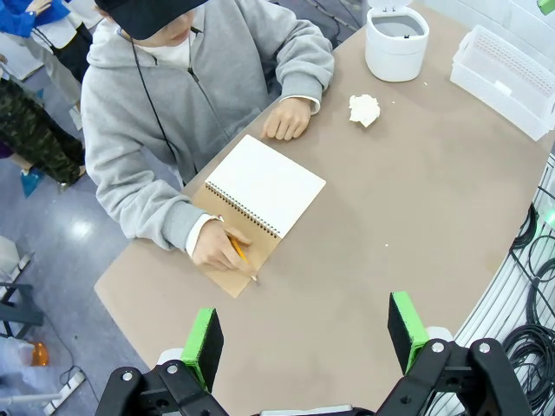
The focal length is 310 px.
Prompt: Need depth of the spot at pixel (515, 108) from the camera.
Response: 53.4 cm

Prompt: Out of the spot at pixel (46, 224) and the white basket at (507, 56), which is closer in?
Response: The white basket at (507, 56)

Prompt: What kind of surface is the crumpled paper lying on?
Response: It is lying on a plain tan or light brown tabletop.

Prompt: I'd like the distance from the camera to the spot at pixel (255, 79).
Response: 67.7 cm

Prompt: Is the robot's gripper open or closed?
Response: The gripper is open, with a wide gap between its two fingers.

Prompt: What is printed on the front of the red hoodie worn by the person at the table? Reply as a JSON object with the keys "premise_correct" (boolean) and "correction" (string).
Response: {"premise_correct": false, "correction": "The hoodie worn by the person at the table is grey, not red."}

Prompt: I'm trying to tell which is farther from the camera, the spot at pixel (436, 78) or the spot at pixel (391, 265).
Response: The spot at pixel (436, 78)

